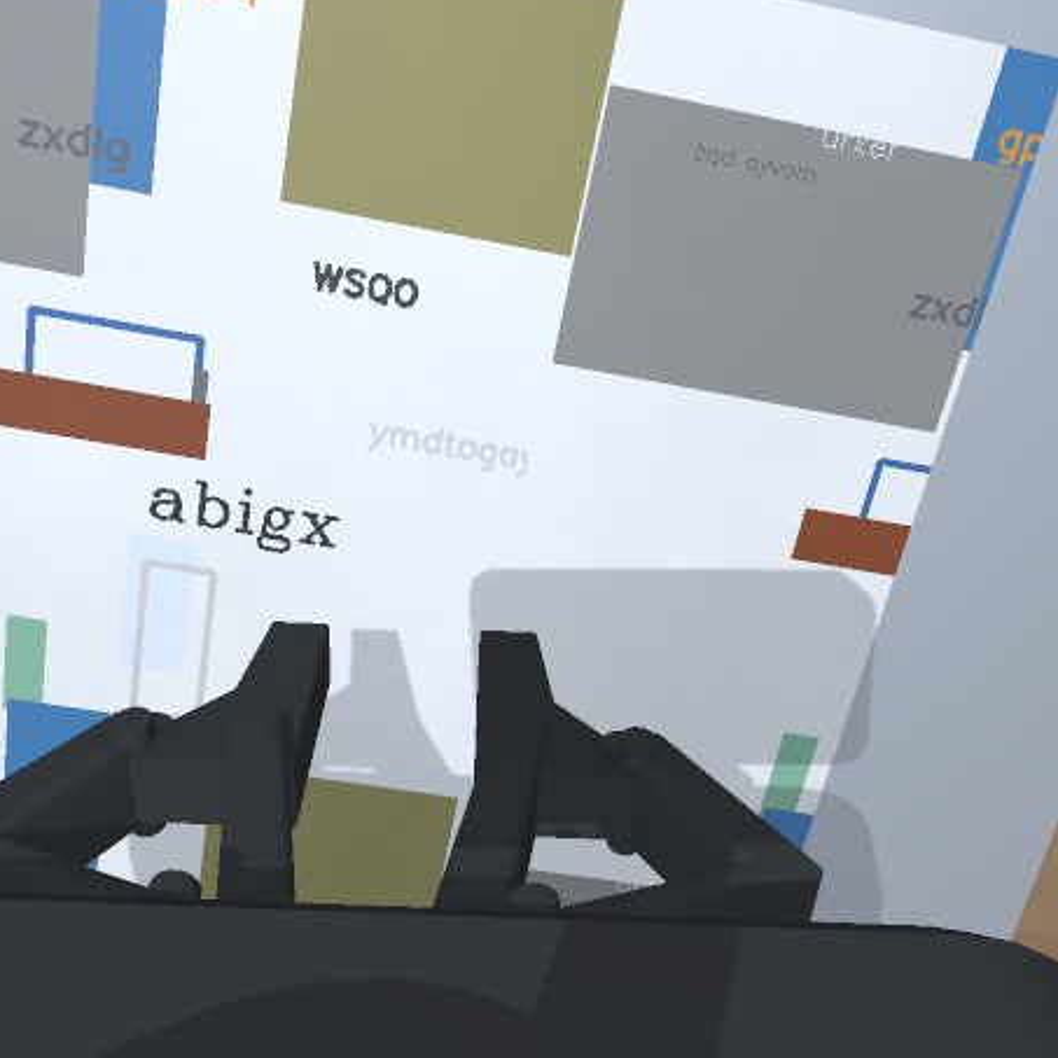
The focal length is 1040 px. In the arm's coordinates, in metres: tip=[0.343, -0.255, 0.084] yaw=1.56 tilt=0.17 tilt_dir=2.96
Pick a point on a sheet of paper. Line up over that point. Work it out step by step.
Sheet of paper: pixel (335, 365)
Where the gripper would land: (415, 554)
Gap right in the picture ≈ -0.015 m
Gap up in the picture ≈ 0.035 m
Picture right, in the arm's axes = (cos(yaw), sin(yaw)) = (cos(1.56), sin(1.56)) = (0.011, 1.000)
Picture up, in the arm's axes = (-sin(yaw), cos(yaw)) = (-1.000, 0.011)
Move = gap right × picture right + gap up × picture up = -0.015 × (0.011, 1.000) + 0.035 × (-1.000, 0.011) = (-0.035, -0.015) m
Target = tip + move = (0.343, -0.255) + (-0.035, -0.015) = (0.308, -0.270) m
Distance to move = √((-0.035)² + (-0.015)²) = 0.038 m
Lined up before the move (within 0.02 m)? 0.038 ≥ 0.02, so no
